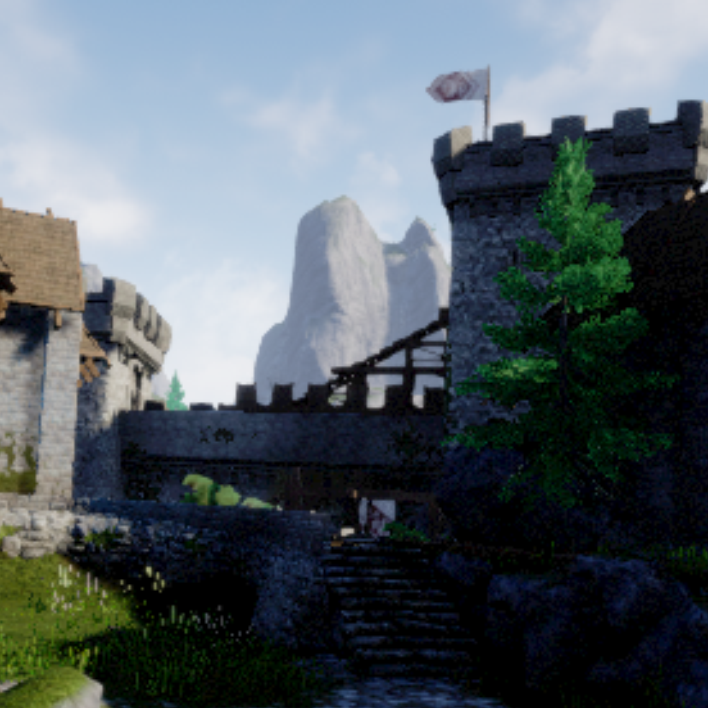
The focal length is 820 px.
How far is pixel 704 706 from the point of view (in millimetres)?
9684

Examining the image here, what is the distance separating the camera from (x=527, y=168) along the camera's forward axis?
40.5 metres

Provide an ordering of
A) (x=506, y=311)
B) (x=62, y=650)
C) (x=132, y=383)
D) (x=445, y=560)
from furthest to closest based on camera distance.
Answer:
(x=132, y=383) → (x=506, y=311) → (x=445, y=560) → (x=62, y=650)

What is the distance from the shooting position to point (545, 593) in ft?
43.6

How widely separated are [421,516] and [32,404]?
2125cm

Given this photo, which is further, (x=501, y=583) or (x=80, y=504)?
(x=80, y=504)

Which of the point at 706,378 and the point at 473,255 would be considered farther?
the point at 473,255

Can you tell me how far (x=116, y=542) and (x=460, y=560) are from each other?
8434 mm

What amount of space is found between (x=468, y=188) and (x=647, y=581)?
30829 mm

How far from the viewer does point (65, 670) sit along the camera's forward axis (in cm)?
692

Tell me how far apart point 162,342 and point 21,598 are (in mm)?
36043

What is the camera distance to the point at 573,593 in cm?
1298

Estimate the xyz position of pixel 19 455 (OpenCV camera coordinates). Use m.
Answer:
(-9.38, 2.86, 21.68)

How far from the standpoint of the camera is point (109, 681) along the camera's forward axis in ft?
36.3

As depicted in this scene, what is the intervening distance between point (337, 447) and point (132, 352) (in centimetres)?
1339

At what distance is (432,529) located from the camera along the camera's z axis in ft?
118

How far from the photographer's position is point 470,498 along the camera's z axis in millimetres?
20296

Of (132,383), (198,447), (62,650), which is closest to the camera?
(62,650)

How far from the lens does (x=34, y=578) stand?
18753 millimetres

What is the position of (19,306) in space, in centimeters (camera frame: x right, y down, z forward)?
(-947, -130, 2233)

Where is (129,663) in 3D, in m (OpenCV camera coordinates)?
(-3.65, 5.07, 12.49)

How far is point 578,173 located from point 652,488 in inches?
298

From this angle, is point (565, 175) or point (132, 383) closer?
point (565, 175)
